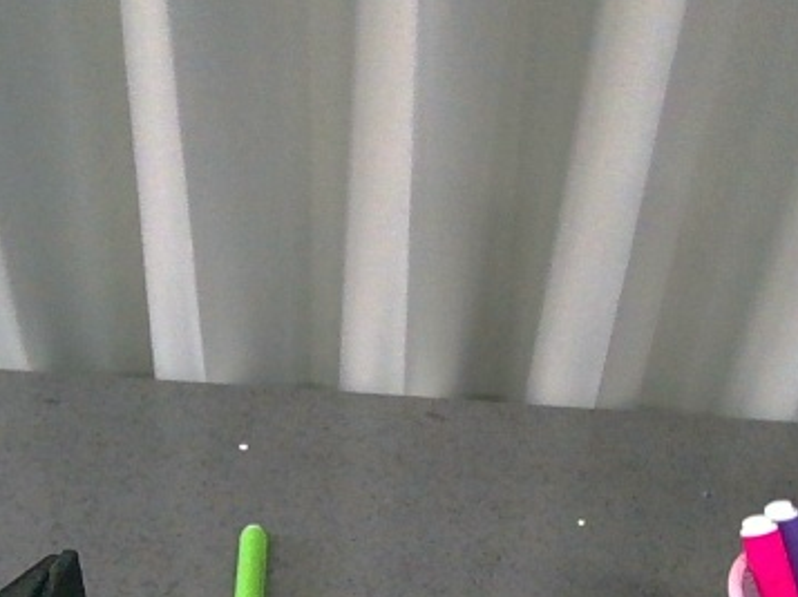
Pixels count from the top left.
What's the spacing between the jaw tips and the purple pen?
31.7 cm
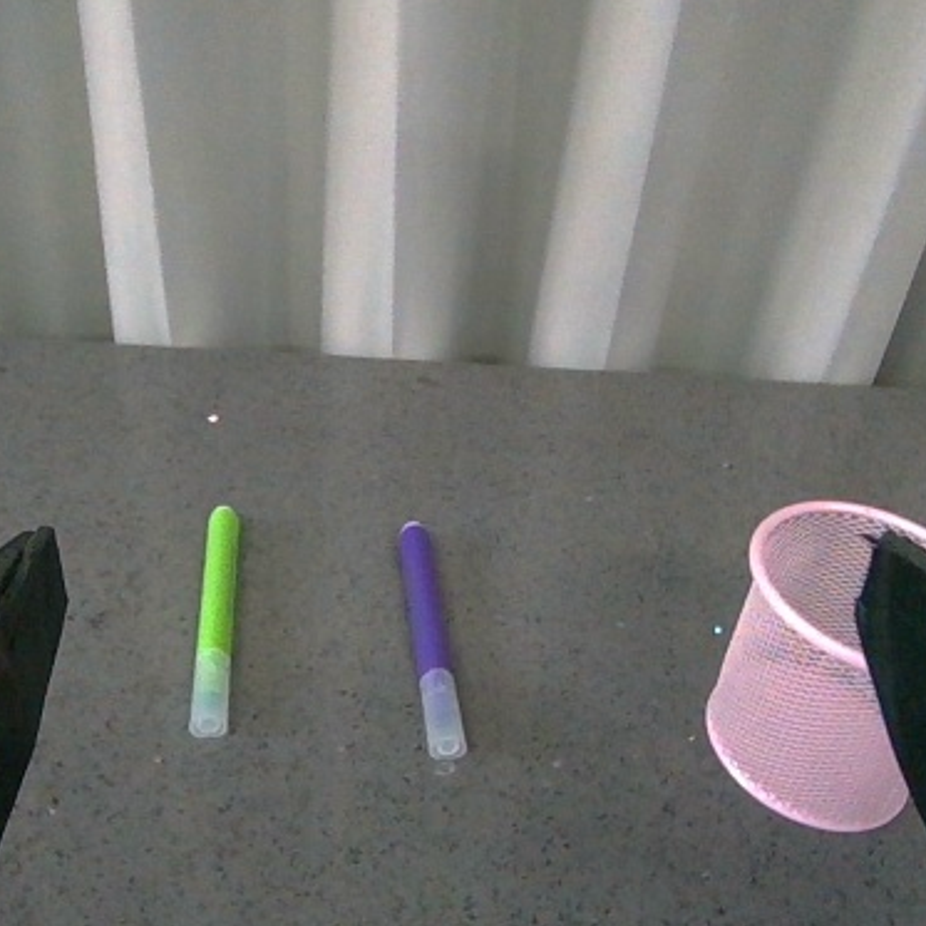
What's the spacing between the jaw tips and the purple pen?
36.0 cm
